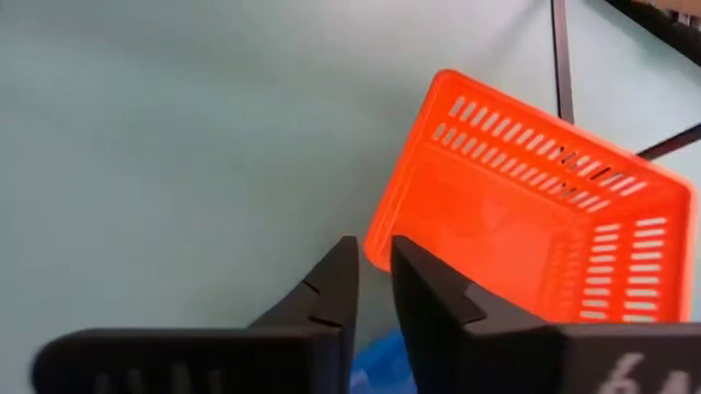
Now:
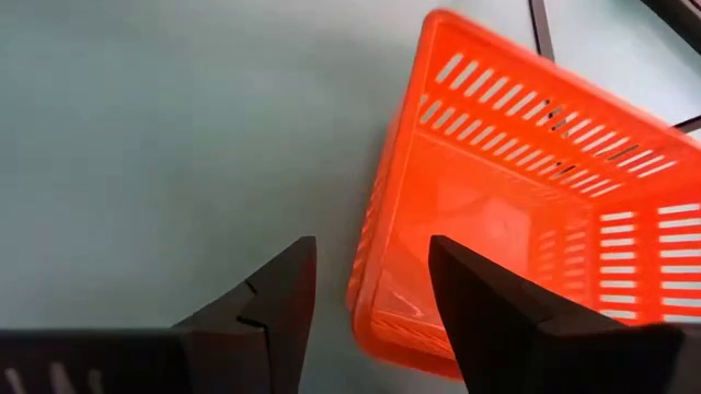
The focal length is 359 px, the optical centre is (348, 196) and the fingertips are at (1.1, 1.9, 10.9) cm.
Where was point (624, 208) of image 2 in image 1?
[613, 221]
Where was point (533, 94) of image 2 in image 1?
[519, 126]
